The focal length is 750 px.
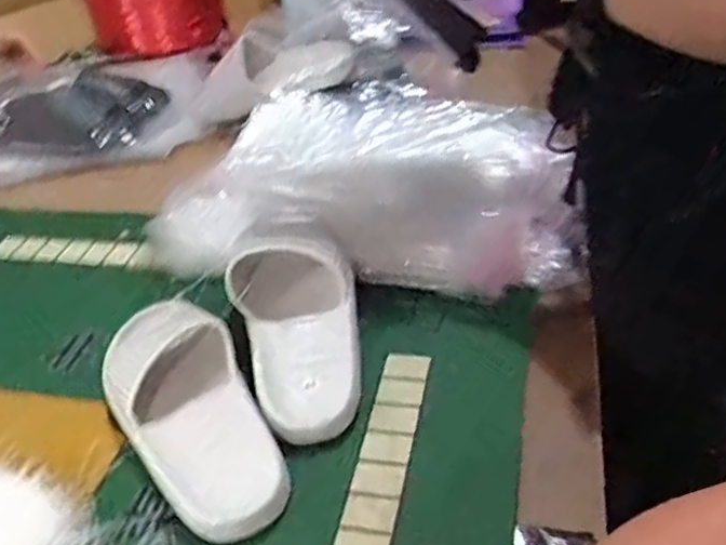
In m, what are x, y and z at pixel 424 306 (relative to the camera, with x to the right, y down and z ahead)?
(0.058, 0.033, 0.718)

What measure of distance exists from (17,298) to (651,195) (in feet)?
2.216

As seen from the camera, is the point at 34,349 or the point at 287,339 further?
the point at 34,349

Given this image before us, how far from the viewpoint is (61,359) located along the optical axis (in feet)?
2.436

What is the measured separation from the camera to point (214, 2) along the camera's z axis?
4.616ft

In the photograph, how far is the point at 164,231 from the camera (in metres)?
0.822

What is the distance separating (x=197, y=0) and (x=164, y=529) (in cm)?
112.5

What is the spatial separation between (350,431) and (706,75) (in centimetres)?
37.4

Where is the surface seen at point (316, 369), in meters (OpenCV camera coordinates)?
(-0.040, 0.082, 0.632)

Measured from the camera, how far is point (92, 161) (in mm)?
1112

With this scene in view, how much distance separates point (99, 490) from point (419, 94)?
67.4 cm

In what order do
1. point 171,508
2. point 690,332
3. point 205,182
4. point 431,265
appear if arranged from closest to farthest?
point 171,508 < point 431,265 < point 205,182 < point 690,332

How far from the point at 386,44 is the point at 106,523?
0.776 metres

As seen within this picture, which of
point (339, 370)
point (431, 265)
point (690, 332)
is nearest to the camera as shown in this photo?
point (339, 370)

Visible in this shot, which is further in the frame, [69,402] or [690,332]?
[690,332]

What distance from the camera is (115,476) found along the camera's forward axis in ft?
1.966

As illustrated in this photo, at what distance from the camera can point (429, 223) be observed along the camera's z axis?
0.758 meters

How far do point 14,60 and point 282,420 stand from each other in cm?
97.8

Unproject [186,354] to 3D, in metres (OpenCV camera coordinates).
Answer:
(-0.151, 0.070, 0.635)

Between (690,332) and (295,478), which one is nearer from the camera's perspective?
(295,478)

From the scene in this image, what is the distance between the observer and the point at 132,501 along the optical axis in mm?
576

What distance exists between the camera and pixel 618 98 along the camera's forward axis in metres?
0.619

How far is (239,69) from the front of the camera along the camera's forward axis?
3.470ft
